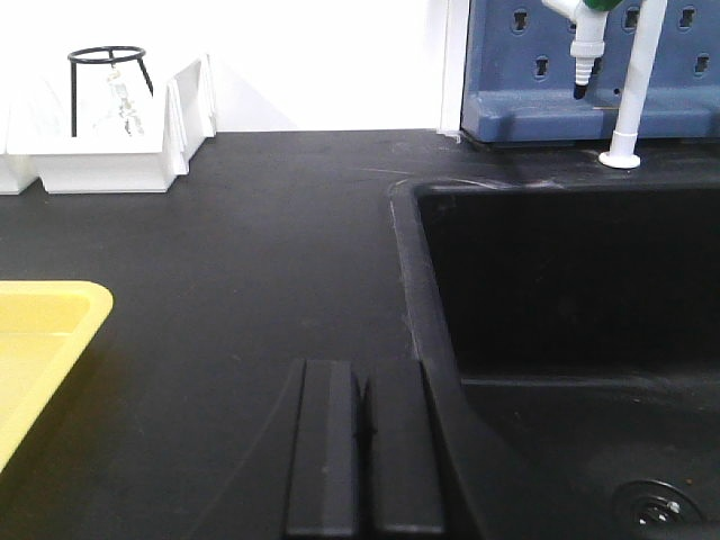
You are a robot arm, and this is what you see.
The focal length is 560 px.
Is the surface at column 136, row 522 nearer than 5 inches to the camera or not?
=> No.
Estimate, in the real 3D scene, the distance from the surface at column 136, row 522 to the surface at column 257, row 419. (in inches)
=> ~3.1 inches.
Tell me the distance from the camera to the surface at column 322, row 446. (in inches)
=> ~3.5 inches.
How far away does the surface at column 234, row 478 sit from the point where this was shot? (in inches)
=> ~3.1 inches.
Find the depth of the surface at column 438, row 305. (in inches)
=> ~16.7 inches.
